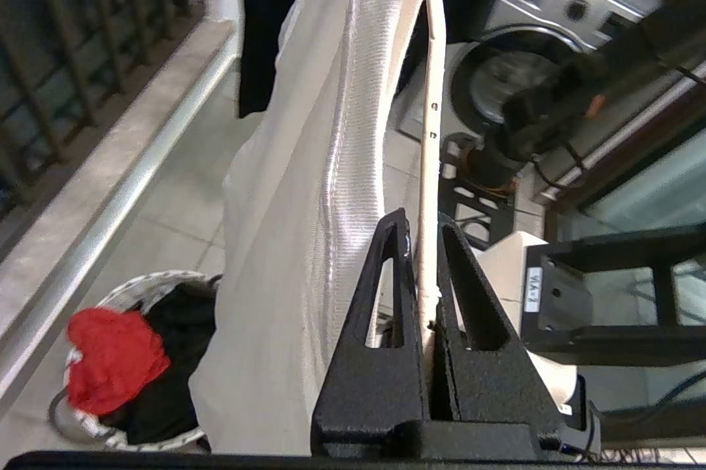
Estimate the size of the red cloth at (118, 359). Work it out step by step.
Physical size ≈ 17.9 cm
Opposite edges: (118, 313), (118, 407)
Apparent size = 407 - 313 = 94 px
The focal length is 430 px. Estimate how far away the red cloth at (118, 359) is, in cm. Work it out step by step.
Distance from the camera = focal length * physical size / apparent size = 430 * 17.9 / 94 = 81.9 cm
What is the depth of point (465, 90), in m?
1.48
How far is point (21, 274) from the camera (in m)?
0.89
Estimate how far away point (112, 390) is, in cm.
80.1
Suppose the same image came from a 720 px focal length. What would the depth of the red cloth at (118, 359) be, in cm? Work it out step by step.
Distance from the camera = focal length * physical size / apparent size = 720 * 17.9 / 94 = 137.1 cm
